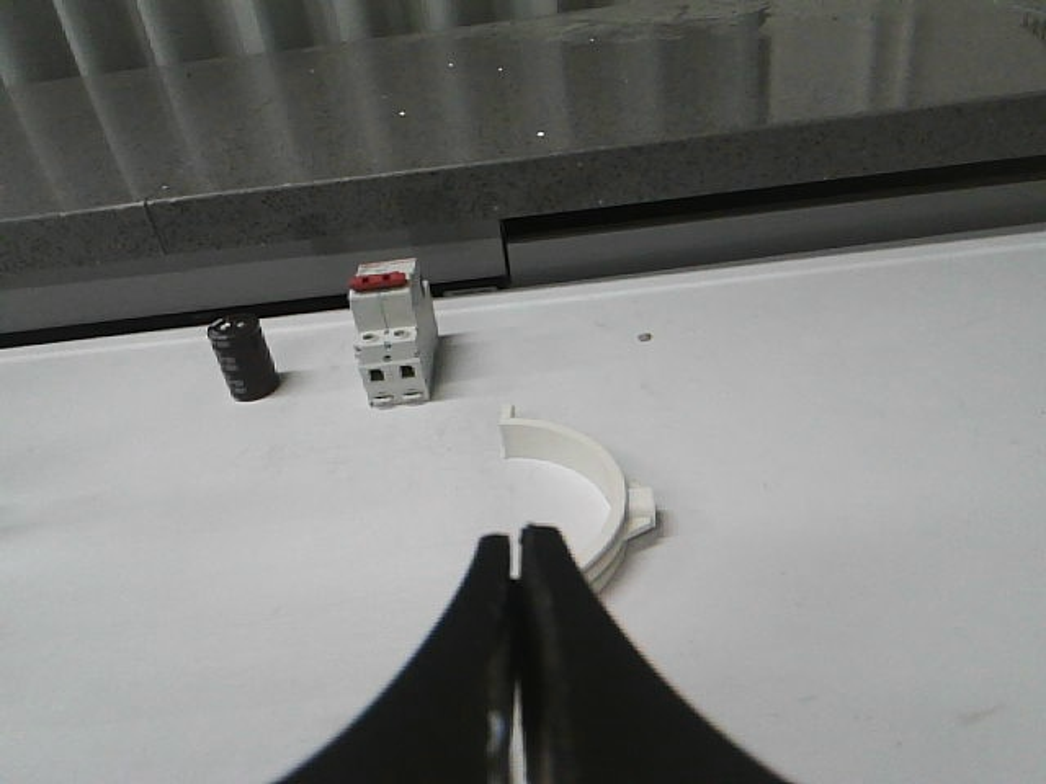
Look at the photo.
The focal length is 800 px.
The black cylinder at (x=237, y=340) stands 1.8 inches high.
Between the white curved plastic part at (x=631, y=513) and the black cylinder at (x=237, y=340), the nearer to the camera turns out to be the white curved plastic part.
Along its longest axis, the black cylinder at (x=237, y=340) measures 2.0 inches.
